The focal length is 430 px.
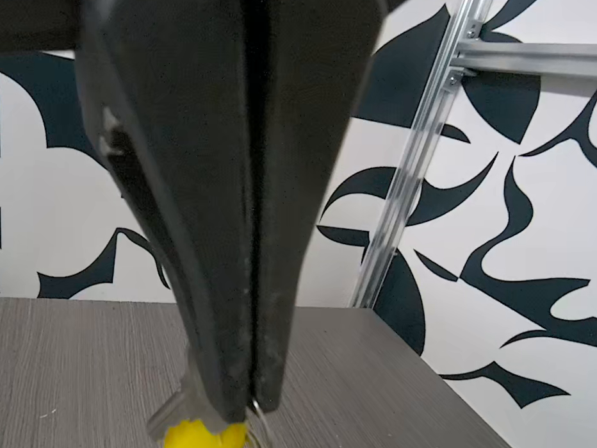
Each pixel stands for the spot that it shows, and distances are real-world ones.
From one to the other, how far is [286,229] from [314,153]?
1.3 centimetres

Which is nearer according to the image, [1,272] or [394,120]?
[1,272]

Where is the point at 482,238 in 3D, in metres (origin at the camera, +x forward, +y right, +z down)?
(0.687, 0.254, 0.027)

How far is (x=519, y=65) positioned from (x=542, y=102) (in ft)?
0.174

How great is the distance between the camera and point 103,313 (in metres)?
0.549

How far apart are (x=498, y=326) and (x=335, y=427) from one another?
28.8 cm

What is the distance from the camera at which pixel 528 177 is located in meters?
0.645

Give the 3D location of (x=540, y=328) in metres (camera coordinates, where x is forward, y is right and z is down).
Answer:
(0.597, 0.294, 0.128)

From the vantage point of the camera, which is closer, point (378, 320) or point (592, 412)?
point (592, 412)

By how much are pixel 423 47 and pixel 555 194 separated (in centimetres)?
28.7

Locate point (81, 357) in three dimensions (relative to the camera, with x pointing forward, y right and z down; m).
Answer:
(0.457, -0.258, 0.147)

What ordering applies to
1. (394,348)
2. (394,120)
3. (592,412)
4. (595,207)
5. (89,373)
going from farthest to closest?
(394,120) > (394,348) > (595,207) > (592,412) > (89,373)

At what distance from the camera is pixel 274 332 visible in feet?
0.283

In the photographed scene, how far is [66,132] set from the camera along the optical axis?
0.558 meters

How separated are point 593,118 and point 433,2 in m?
0.275

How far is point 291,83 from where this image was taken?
7.3 cm

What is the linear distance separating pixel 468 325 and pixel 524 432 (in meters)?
0.149

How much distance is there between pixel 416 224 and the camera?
2.628ft

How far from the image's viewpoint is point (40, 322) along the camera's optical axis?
0.492 m

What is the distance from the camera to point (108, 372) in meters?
0.448

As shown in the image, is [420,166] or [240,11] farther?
[420,166]

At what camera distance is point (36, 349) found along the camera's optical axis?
444 millimetres

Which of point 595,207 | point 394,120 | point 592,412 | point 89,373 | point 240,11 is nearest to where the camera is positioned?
point 240,11
